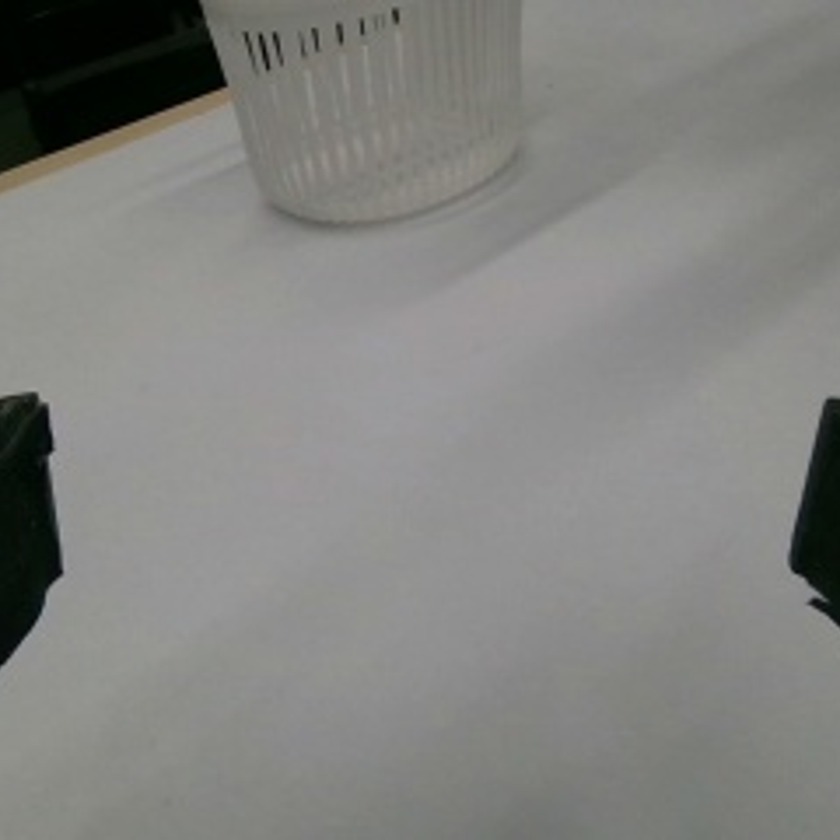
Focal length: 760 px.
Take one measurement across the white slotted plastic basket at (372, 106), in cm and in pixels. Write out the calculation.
Real size ≈ 12.1 cm
Edges: (236, 111), (519, 111)
Size in the image = 519 - 236 = 283 px
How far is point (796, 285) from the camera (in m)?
0.253
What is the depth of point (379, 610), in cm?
17.7
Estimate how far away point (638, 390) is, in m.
0.223
